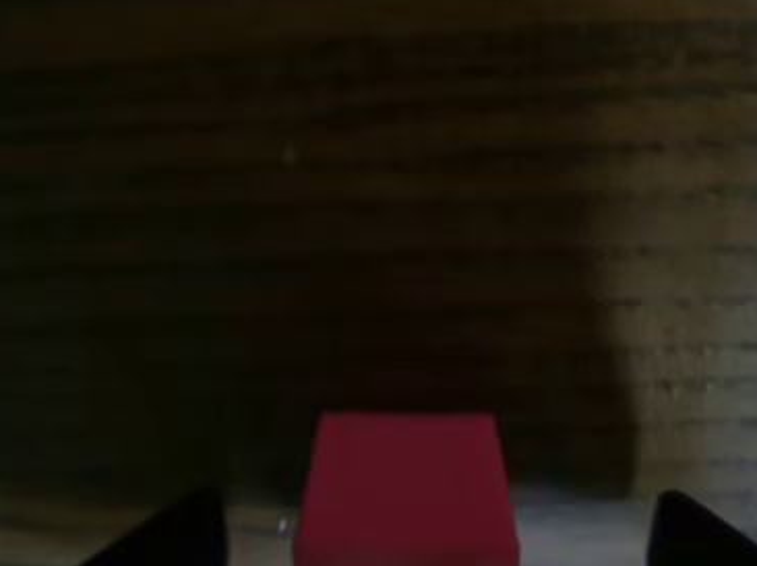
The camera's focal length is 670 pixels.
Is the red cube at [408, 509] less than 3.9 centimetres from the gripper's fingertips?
Yes.

